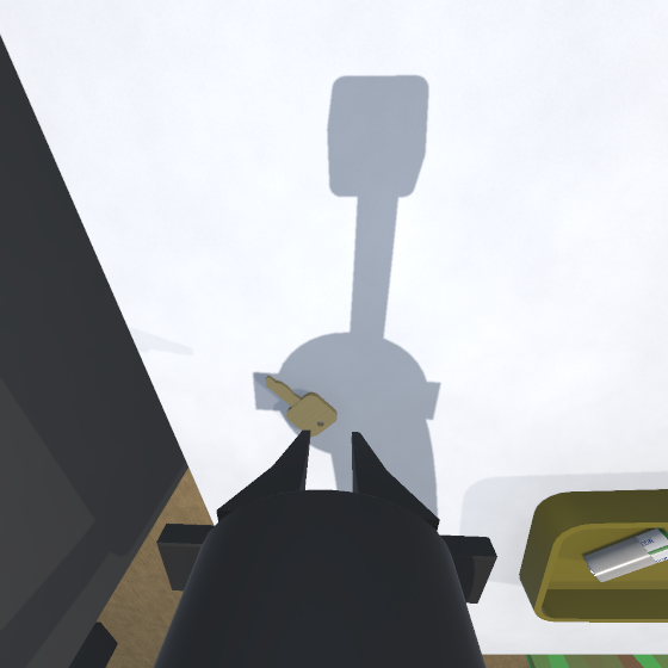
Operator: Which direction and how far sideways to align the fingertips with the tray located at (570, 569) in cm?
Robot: Right by 16.9cm
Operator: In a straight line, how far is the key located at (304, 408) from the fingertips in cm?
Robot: Roughly 3.7cm
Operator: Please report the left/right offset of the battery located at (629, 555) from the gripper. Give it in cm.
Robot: Right by 18.7cm
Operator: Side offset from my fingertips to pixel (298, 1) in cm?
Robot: Left by 1.1cm
